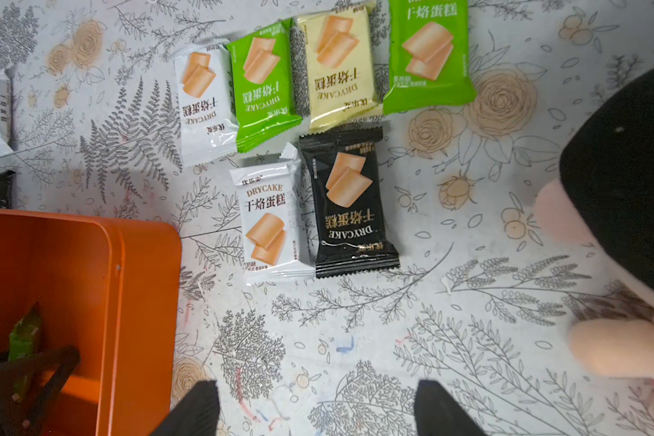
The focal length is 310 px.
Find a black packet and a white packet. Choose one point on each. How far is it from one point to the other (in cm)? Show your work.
Black packet: pixel (355, 248), depth ~ 19.1 cm
White packet: pixel (273, 238), depth ~ 20.8 cm
Difference across the image ~ 5.4 cm
Depth difference = 20.8 - 19.1 = 1.7 cm
Distance = sqrt(difference across the image**2 + depth difference**2) = sqrt(5.4**2 + 1.7**2) = 5.7 cm
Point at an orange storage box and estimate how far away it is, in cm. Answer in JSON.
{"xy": [102, 406], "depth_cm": 20.0}
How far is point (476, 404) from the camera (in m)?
0.18
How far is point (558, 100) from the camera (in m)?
0.17
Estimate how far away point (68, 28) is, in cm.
30.9
